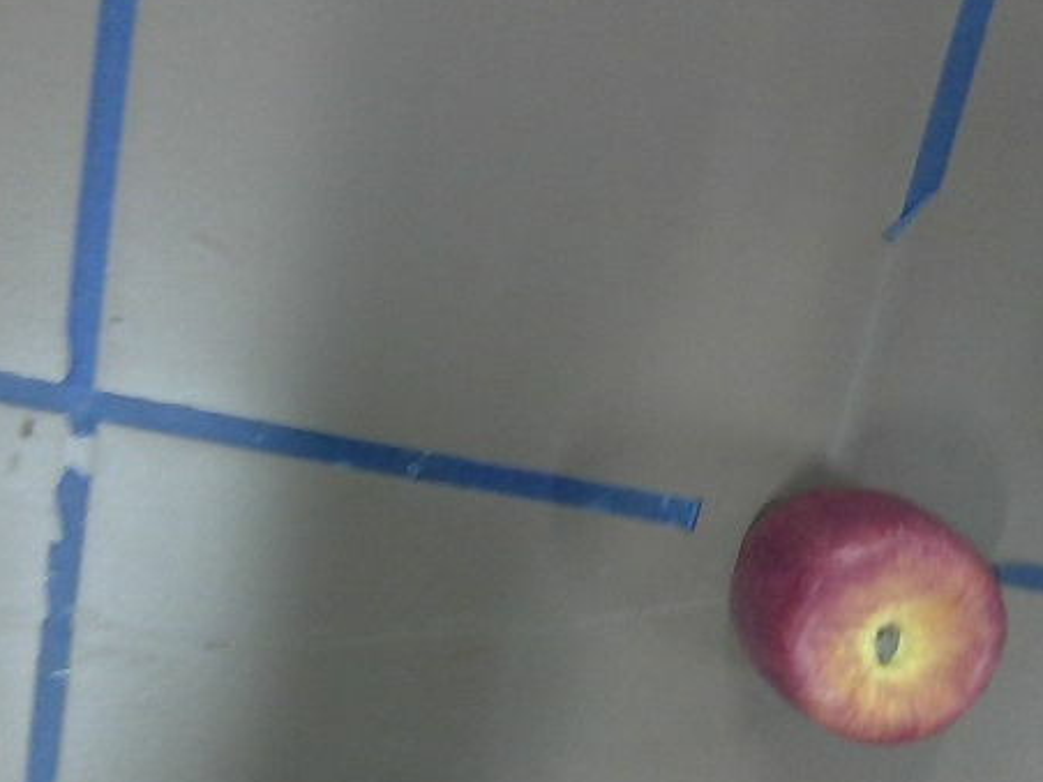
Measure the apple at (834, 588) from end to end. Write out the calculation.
Physical span ≈ 8.2 cm
Edge pixels: (751, 526), (978, 696)
Span in the image = √((978 - 751)² + (696 - 526)²) = 284 px
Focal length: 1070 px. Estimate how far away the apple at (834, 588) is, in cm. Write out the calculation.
Depth = focal length × physical span / span in the image = 1070 × 8.2 / 284 = 30.9 cm
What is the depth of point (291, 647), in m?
0.35
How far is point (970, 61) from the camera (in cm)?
32.2
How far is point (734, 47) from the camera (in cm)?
31.7
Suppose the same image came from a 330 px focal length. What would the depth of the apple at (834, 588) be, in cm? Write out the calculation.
Depth = focal length × physical span / span in the image = 330 × 8.2 / 284 = 9.5 cm
